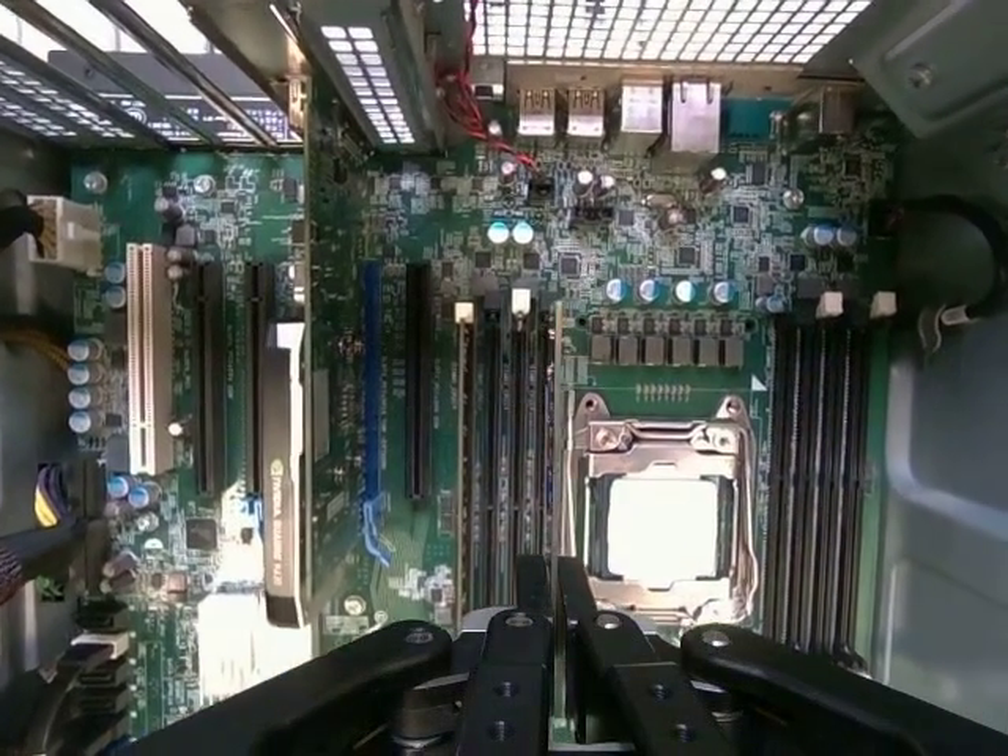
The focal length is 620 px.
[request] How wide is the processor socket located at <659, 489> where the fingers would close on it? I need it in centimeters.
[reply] Around 7.1 cm
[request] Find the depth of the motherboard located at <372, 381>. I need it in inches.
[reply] Around 9.4 in
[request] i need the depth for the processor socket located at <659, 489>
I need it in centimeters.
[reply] Around 24.1 cm
